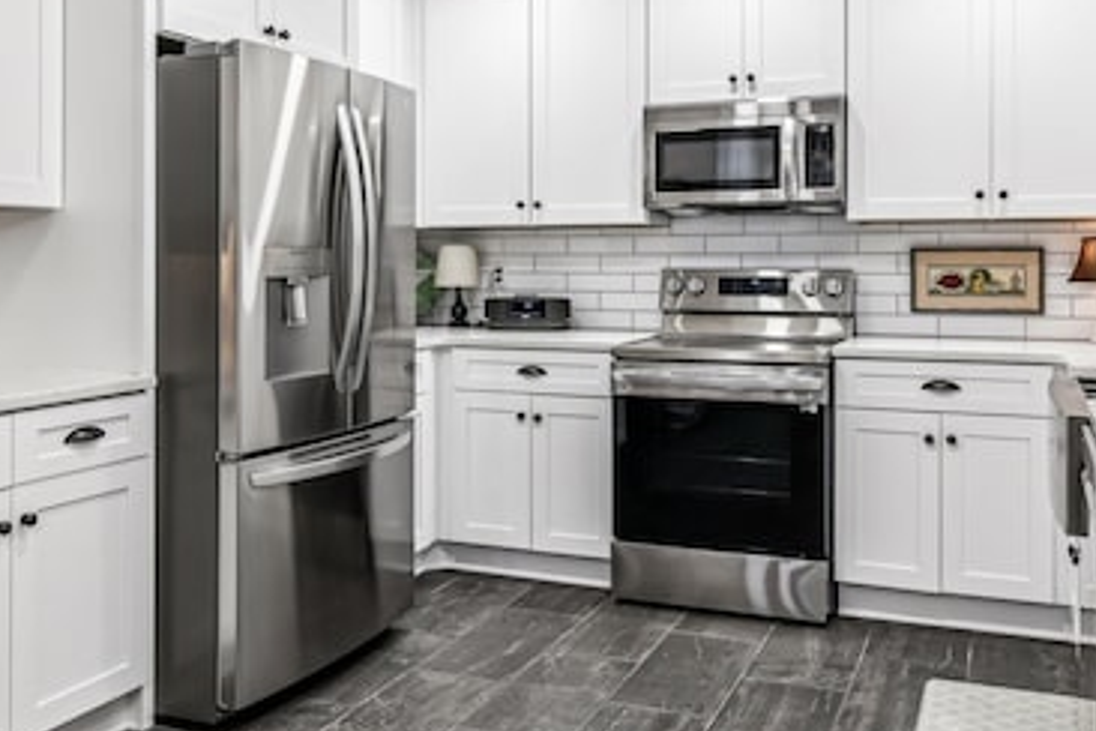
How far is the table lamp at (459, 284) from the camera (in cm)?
475.8
